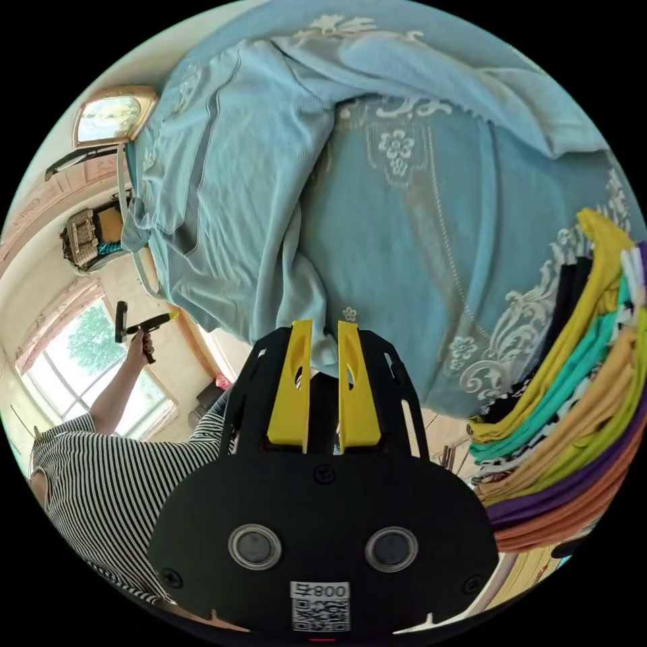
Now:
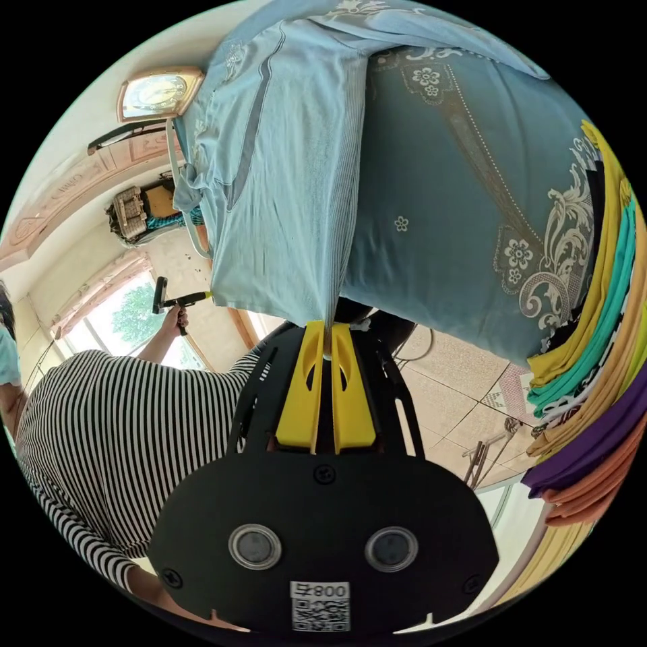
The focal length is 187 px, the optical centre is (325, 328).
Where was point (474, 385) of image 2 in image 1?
hidden
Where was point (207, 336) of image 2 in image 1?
[164, 365]
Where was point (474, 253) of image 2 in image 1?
[419, 345]
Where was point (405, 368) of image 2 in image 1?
hidden
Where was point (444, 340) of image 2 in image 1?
hidden
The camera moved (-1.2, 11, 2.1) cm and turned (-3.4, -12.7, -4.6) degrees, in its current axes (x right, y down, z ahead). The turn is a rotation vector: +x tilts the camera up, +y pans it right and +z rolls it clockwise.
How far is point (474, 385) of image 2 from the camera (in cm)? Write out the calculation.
In image 1: hidden, so can't triangulate
Depth by eye ≈ 72.7 cm
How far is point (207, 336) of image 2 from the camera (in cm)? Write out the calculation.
In image 1: (164, 365)
Lens distortion: too large to triangulate
Depth by eye ≈ 299.8 cm
